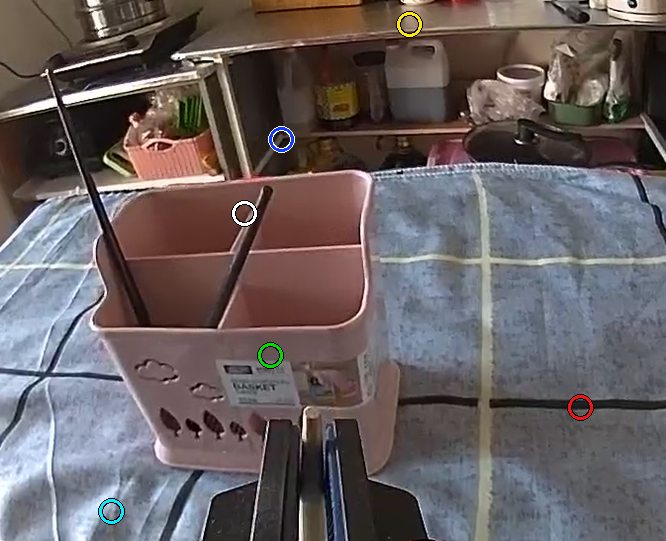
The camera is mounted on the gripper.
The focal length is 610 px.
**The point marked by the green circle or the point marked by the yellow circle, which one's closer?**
point marked by the green circle

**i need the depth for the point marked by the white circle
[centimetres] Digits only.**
35.3

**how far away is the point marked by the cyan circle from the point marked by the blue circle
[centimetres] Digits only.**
141.6

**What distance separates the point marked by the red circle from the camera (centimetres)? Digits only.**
33.9

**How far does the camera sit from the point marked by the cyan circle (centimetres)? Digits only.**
32.4

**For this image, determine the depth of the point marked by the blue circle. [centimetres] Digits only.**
164.8

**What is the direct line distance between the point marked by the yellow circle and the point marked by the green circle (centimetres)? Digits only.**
110.1

